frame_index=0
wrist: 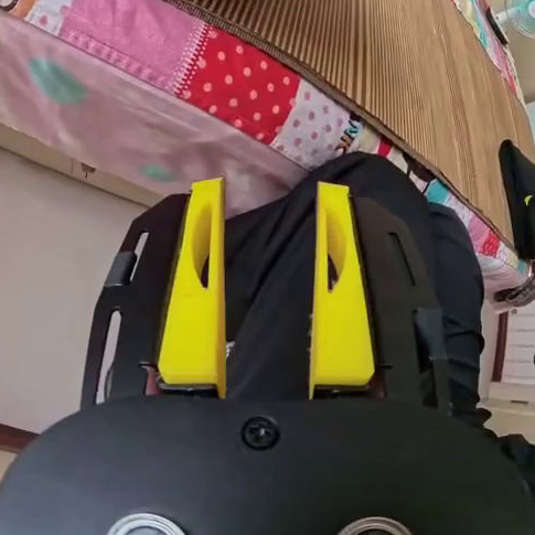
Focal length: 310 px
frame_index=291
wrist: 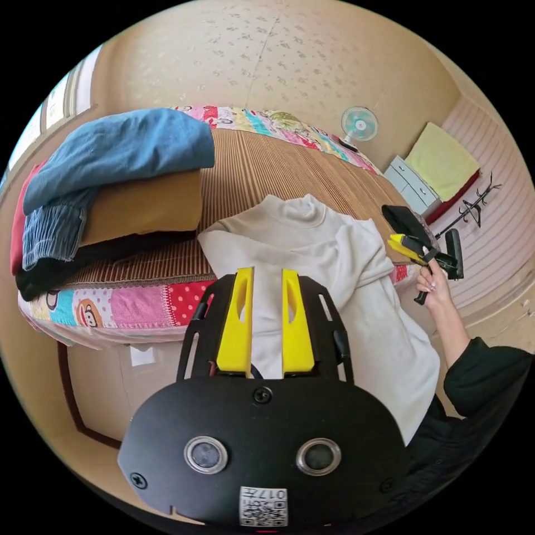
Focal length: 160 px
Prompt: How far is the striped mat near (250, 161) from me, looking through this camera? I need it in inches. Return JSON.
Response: {"value_in": 22.6}

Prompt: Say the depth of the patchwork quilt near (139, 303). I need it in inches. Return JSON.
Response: {"value_in": 10.1}

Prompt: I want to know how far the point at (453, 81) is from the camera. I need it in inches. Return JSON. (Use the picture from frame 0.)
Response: {"value_in": 25.3}

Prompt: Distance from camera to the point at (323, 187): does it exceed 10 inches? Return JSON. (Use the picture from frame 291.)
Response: {"value": true}

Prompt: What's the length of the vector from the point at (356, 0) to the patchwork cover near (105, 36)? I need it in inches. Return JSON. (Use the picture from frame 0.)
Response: {"value_in": 17.9}

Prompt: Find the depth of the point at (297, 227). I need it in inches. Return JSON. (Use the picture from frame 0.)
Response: {"value_in": 14.3}

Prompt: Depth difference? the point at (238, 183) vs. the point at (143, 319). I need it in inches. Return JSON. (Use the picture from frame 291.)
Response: {"value_in": 8.7}

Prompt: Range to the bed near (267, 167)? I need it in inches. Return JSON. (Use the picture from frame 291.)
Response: {"value_in": 23.0}

